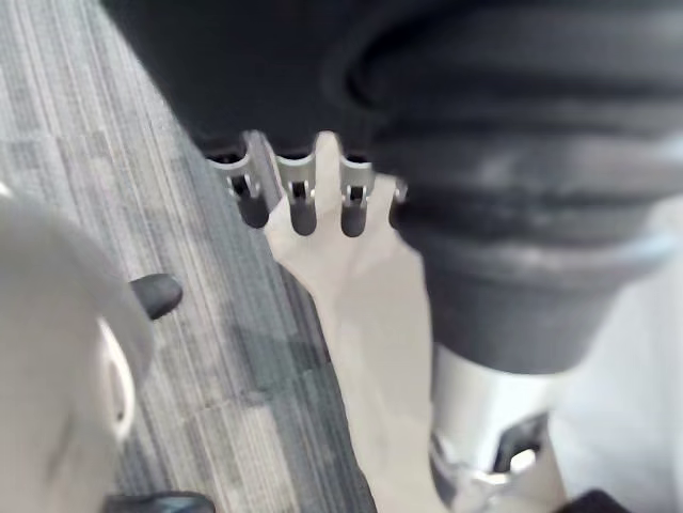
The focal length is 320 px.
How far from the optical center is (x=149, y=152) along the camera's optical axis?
1.736 ft

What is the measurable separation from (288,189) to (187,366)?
46.6cm

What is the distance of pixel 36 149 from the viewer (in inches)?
18.72

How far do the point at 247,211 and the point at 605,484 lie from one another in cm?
19.6

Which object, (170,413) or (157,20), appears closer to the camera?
(157,20)

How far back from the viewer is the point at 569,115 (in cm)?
4.0

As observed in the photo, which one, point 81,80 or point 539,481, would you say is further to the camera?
point 81,80

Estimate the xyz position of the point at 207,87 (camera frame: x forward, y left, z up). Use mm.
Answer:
(69, 30, 38)

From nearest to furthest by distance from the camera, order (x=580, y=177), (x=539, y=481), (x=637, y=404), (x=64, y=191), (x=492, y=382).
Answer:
(x=580, y=177) → (x=492, y=382) → (x=637, y=404) → (x=539, y=481) → (x=64, y=191)

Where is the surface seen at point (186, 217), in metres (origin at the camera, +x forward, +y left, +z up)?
(0.538, 0.272, 0.082)

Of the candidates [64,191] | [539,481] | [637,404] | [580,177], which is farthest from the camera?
[64,191]

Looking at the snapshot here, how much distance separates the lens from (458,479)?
0.08 m

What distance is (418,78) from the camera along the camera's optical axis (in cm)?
4.7

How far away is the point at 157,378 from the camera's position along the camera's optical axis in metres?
0.50

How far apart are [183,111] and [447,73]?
0.07 meters

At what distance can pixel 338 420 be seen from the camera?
0.59 m

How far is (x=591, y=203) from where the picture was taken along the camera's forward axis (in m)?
0.04

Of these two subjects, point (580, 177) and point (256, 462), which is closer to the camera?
point (580, 177)

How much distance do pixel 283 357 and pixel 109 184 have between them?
0.39 meters

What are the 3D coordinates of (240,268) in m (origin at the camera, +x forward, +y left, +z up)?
(0.560, 0.190, -0.004)

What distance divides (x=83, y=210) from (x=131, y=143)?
0.13 m

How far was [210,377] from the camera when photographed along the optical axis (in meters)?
0.53

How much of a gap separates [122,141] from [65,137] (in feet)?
0.24
